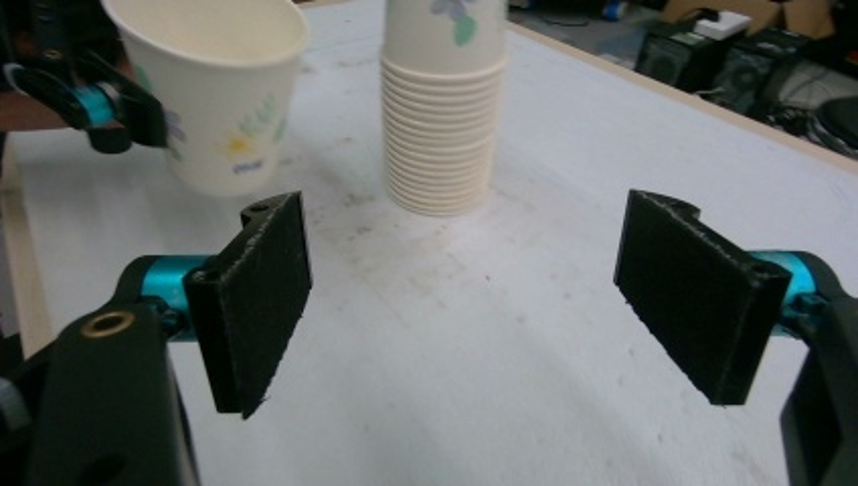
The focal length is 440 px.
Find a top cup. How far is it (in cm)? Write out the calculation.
Location: (442, 33)
Endpoints: (385, 37), (502, 37)
Apparent size = 502 - 385 = 117 px
True size ≈ 6.0 cm
Distance from the camera = focal length × true size / apparent size = 440 × 6.0 / 117 = 22.6 cm
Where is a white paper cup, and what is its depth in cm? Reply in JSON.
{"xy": [189, 63], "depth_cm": 15.8}
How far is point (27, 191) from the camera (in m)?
0.29
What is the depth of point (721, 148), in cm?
36.0
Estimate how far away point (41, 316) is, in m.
0.22
